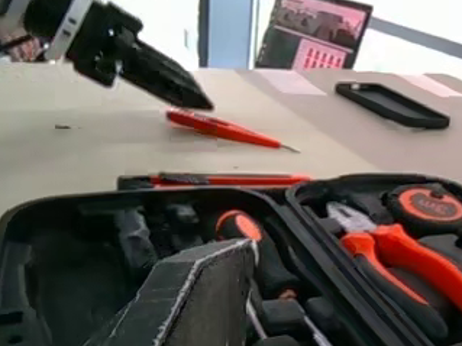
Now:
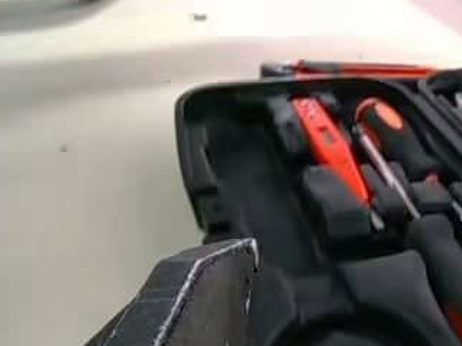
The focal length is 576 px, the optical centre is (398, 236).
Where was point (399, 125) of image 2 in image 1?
[258, 237]
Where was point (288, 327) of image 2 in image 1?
out of view
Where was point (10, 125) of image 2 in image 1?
out of view
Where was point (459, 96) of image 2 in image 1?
[331, 206]
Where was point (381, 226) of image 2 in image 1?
out of view
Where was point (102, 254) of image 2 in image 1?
out of view
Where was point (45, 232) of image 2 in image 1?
out of view
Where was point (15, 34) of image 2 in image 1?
out of view
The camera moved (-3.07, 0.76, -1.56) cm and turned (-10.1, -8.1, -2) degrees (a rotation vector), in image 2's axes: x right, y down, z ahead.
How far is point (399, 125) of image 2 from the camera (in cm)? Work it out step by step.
Same point in image 1: (258, 237)
Lens distortion: small
Without the rotation = (258, 237) rotated by (10.1, 8.1, 2) degrees = (342, 132)
Parallax in x = 342 - 399 = -57 px
Pixels from centre = 342 - 398 = -56 px
Depth = (focal length * move right - pixels from centre * move ahead) / parallax = (576 * (-3.07) - (-56) * (-1.56)) / (-57) = (-1768.32 - 87.36) / (-57) = -1855.68 / (-57) = 32.6 cm
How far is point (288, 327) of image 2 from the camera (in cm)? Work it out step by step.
Same point in image 1: out of view, so can't triangulate
Depth: about 19.9 cm
